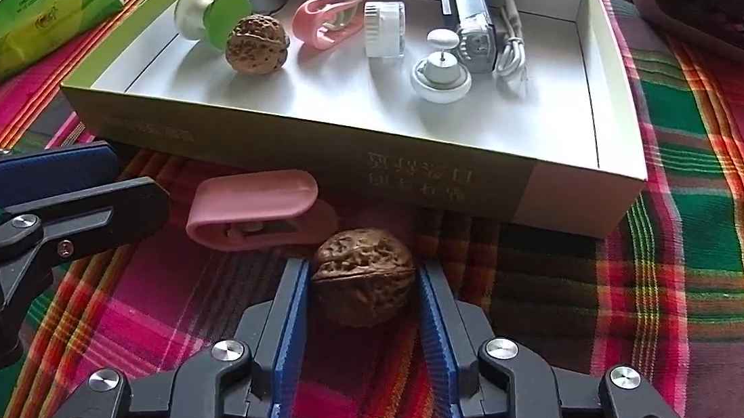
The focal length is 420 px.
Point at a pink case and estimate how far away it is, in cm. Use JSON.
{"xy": [253, 213], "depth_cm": 12.2}
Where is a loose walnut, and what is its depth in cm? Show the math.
Position in the image: (362, 297)
Opposite edges: (311, 278), (415, 278)
Apparent span = 415 - 311 = 104 px
Physical span ≈ 2.9 cm
Distance = focal length * physical span / apparent span = 420 * 2.9 / 104 = 11.7 cm
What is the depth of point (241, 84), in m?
0.20
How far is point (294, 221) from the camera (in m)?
0.12
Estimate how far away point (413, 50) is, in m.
0.20
